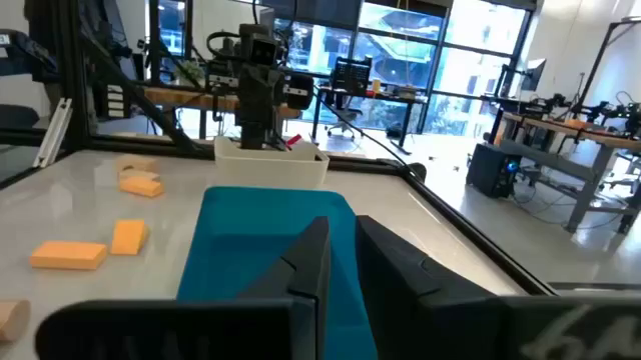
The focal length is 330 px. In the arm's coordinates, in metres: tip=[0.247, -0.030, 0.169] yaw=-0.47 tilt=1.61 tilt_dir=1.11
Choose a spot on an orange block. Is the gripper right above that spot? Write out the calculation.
Orange block: at (58, 254)
Where the gripper would land: below the image
Offset right in the image ≈ -0.259 m
Offset up in the image ≈ 0.192 m
Image right, in the arm's axes = (cos(yaw), sin(yaw)) = (cos(-0.47), sin(-0.47)) = (0.892, -0.453)
Image up, in the arm's axes = (-sin(yaw), cos(yaw)) = (0.453, 0.892)
Move = offset right * image right + offset up * image up = -0.259 * (0.892, -0.453) + 0.192 * (0.453, 0.892) = (-0.144, 0.289) m
Target = tip + move = (0.247, -0.030) + (-0.144, 0.289) = (0.103, 0.259) m
Length of the move = sqrt((-0.144)^2 + 0.289^2) = 0.323 m
Lined up (within 0.02 m)? 0.323 >= 0.02, so no
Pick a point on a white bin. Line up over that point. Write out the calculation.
White bin: at (292, 169)
Where the gripper would land: below the image
Offset right in the image ≈ -0.038 m
Offset up in the image ≈ 0.417 m
Image right, in the arm's axes = (cos(yaw), sin(yaw)) = (cos(-0.47), sin(-0.47)) = (0.892, -0.453)
Image up, in the arm's axes = (-sin(yaw), cos(yaw)) = (0.453, 0.892)
Move = offset right * image right + offset up * image up = -0.038 * (0.892, -0.453) + 0.417 * (0.453, 0.892) = (0.155, 0.389) m
Target = tip + move = (0.247, -0.030) + (0.155, 0.389) = (0.402, 0.359) m
Length of the move = sqrt(0.155^2 + 0.389^2) = 0.419 m
Lined up before moving (within 0.02 m)? 0.419 >= 0.02, so no
